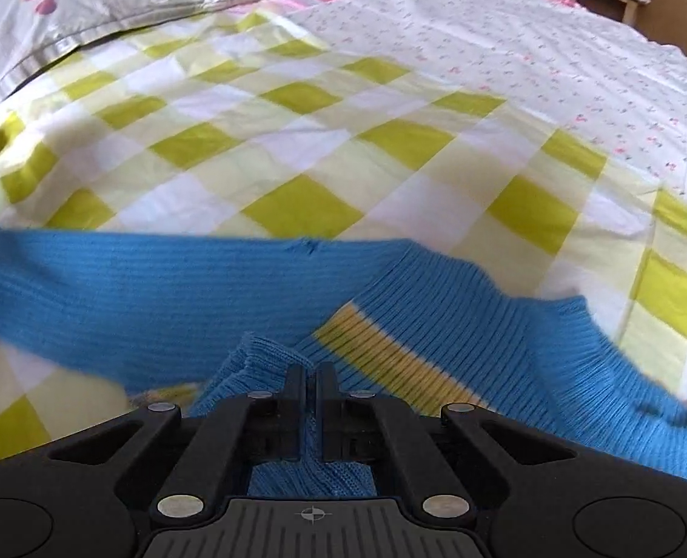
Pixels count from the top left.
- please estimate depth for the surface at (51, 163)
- The depth is 12.0 inches.
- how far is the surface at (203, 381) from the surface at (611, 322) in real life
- Just about 8.8 inches.
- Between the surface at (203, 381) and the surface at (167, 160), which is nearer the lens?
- Looks like the surface at (203, 381).
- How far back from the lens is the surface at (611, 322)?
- It's about 9.2 inches away.
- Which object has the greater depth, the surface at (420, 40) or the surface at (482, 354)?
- The surface at (420, 40), by depth.
